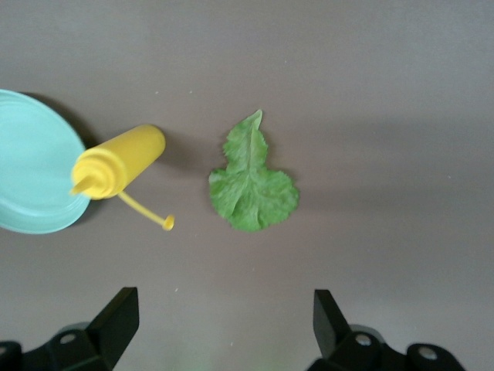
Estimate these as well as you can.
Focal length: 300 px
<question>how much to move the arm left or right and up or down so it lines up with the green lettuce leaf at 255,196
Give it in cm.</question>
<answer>2.2 cm to the right and 1.6 cm up to line up with the green lettuce leaf at 255,196.</answer>
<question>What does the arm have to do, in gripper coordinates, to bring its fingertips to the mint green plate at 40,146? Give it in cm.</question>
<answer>The fingertips will meet the mint green plate at 40,146 after a gripper-frame move of 26.8 cm to the left, 8.6 cm up and 24.9 cm forward.</answer>
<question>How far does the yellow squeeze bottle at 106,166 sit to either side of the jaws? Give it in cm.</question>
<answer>Roughly 11.2 cm to the left for the yellow squeeze bottle at 106,166.</answer>
